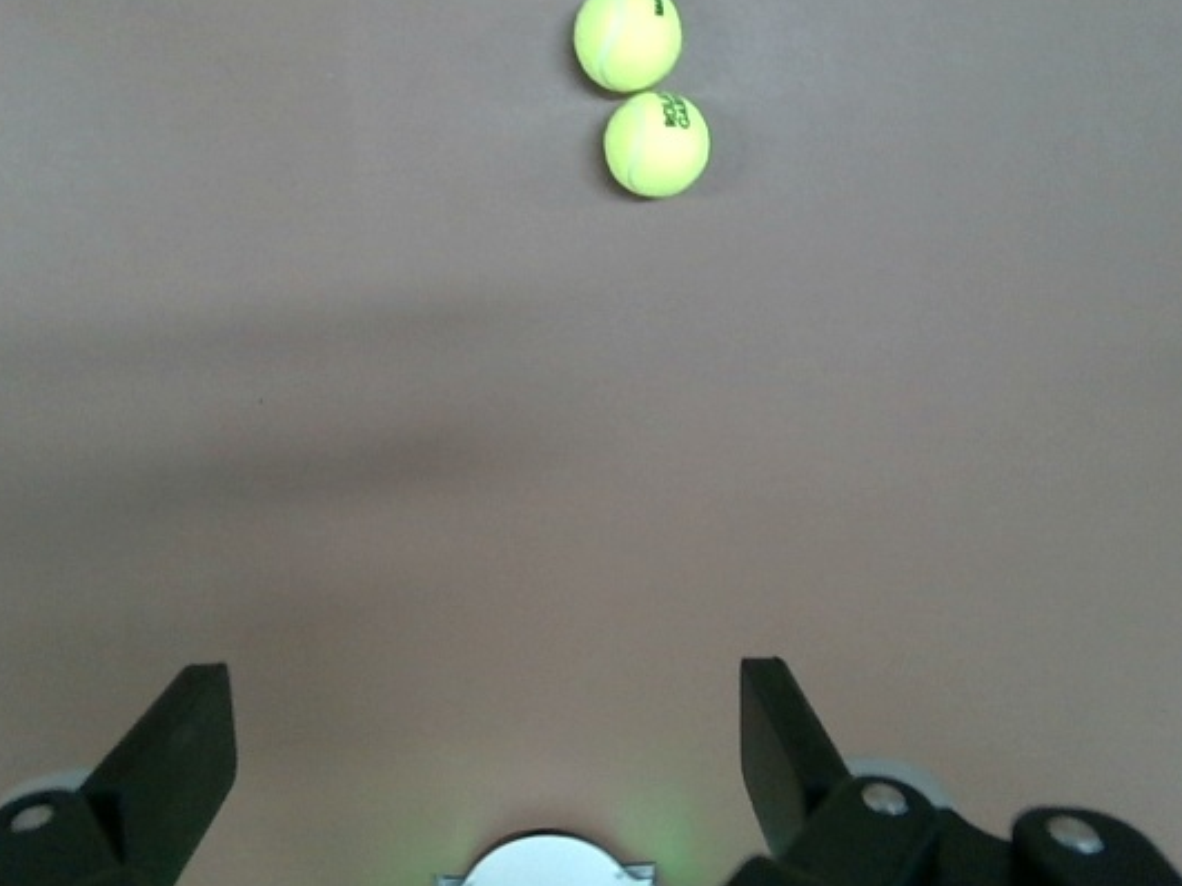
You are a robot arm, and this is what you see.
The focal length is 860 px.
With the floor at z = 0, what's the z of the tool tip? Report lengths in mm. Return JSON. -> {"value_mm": 465}
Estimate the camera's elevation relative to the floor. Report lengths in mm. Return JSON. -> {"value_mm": 612}
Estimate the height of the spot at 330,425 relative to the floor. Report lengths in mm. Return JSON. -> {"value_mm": 0}
